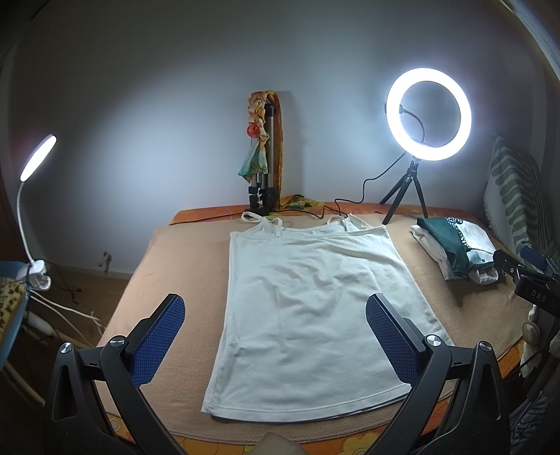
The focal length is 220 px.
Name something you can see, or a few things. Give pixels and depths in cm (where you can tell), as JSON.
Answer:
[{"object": "scarf", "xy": [263, 157], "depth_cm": 51.9}, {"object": "tan blanket", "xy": [168, 273], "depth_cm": 40.7}, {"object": "desk lamp", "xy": [35, 160]}]

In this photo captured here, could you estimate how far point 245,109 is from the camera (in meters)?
0.509

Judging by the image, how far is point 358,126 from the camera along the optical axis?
1.768 ft

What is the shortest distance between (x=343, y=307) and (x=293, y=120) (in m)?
0.480

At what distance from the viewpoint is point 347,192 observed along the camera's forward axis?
65.7 centimetres

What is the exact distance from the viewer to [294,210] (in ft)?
1.927

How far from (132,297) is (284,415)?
345 mm

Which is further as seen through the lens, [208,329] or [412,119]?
[412,119]

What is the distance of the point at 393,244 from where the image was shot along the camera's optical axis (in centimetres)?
47.4

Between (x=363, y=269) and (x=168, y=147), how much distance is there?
61.0 centimetres

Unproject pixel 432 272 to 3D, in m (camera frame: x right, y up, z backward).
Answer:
(0.347, -0.090, -0.383)

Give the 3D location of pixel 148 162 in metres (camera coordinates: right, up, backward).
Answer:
(-0.400, 0.218, -0.568)

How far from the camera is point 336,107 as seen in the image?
510 millimetres

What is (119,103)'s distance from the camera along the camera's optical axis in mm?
448

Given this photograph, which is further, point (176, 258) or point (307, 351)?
point (176, 258)

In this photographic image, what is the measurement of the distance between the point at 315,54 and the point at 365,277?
564 millimetres

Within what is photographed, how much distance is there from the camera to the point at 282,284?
14.55 inches

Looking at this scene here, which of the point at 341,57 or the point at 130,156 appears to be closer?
the point at 341,57
